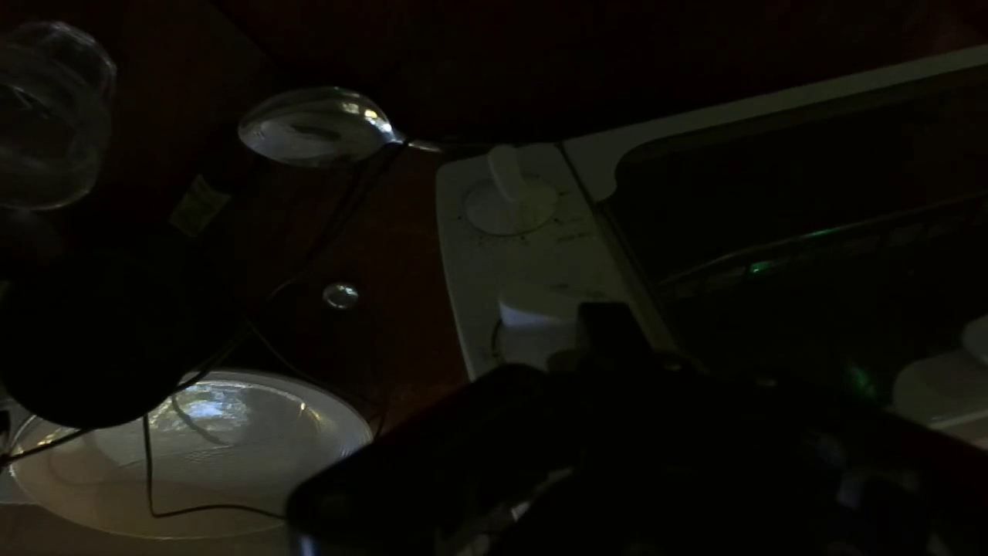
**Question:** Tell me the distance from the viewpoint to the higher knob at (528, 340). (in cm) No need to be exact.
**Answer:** 19 cm

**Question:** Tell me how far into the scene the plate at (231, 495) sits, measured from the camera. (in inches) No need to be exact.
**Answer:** 17 in

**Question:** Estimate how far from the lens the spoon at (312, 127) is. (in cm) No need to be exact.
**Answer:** 25 cm

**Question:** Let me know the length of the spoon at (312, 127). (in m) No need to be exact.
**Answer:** 0.06 m

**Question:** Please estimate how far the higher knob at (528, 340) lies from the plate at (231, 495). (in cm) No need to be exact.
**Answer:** 36 cm

